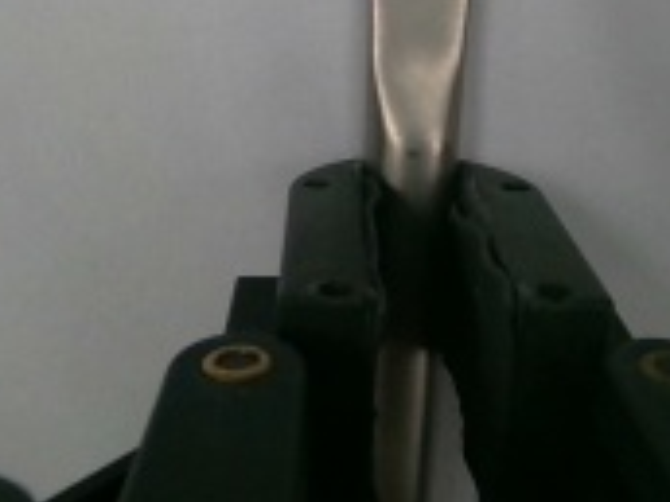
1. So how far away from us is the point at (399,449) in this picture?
9.5 cm
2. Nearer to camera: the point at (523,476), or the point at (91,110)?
The point at (523,476)
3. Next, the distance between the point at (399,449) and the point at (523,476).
2.2 cm
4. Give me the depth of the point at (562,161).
10.2 cm
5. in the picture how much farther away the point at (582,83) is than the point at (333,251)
2.3 cm
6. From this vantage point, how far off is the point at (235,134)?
10.2 cm
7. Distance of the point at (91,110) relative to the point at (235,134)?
1.8 cm
